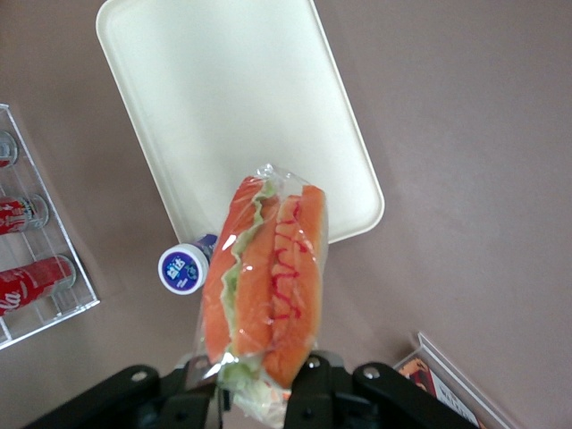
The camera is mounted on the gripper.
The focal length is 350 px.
Find the distance between the blue-and-white lid and the camera. Measure in centimeters.
37.9 cm
The spot at (280,193) to the sandwich located at (267,286), how far (centimeters)?
6.0 cm
